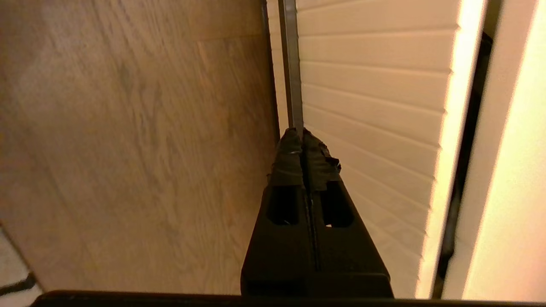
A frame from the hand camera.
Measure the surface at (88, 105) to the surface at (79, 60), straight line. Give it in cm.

6.5 cm.

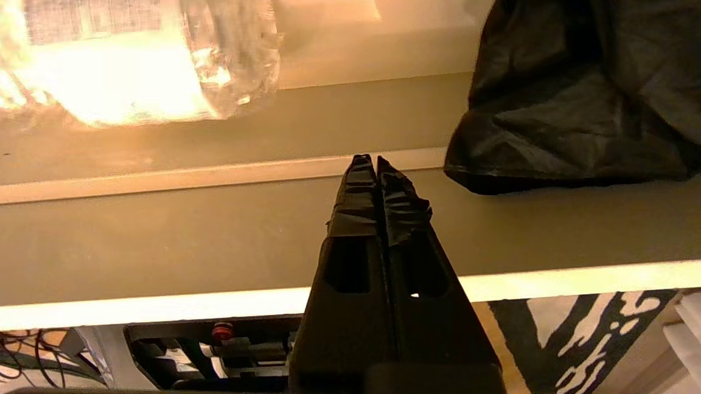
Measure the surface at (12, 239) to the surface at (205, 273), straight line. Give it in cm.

10.2 cm.

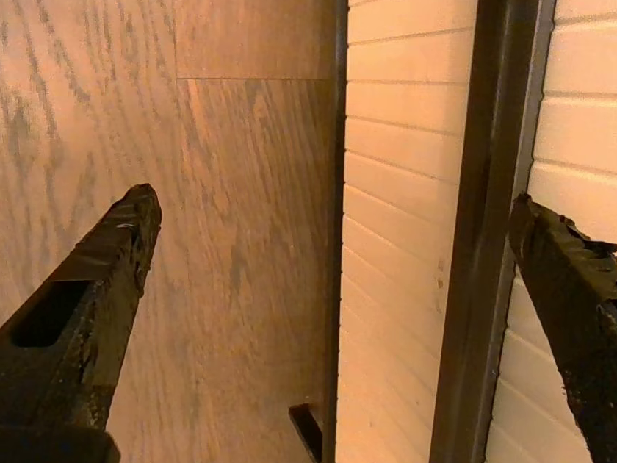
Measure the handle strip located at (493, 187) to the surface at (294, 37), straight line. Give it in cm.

27.9 cm.

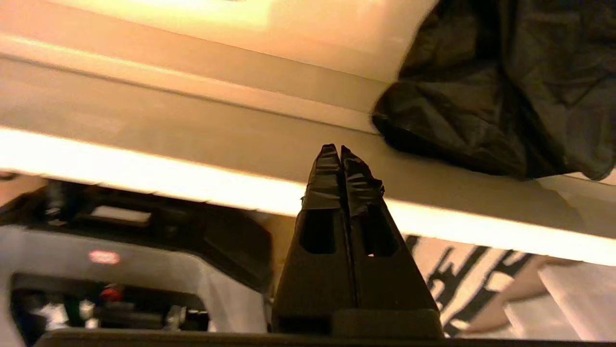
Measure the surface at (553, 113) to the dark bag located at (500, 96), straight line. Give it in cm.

2.5 cm.

